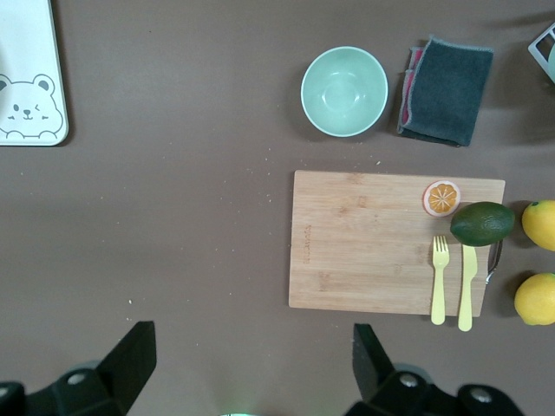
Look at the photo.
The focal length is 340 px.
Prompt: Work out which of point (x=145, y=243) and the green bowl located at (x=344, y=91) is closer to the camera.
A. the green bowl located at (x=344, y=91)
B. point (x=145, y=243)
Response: A

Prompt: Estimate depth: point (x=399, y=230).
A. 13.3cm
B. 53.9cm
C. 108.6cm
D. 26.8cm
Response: B

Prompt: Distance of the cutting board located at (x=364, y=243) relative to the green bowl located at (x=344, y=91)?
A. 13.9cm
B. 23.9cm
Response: B

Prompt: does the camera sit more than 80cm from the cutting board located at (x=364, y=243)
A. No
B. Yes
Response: A

